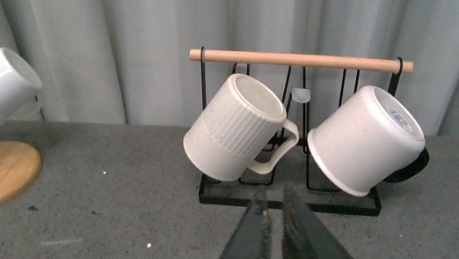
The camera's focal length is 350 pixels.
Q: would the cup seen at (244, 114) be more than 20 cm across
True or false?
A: false
